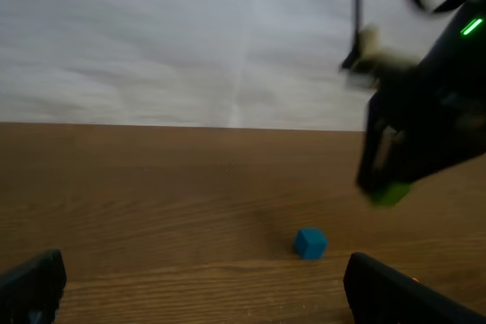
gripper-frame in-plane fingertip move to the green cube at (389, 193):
15.4 cm right and 6.2 cm down
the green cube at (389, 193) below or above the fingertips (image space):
Above
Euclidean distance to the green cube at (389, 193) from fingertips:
22.7 cm
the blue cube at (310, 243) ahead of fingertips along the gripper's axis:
20.2 cm
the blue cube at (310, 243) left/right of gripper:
Right
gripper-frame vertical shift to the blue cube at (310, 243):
16.5 cm down
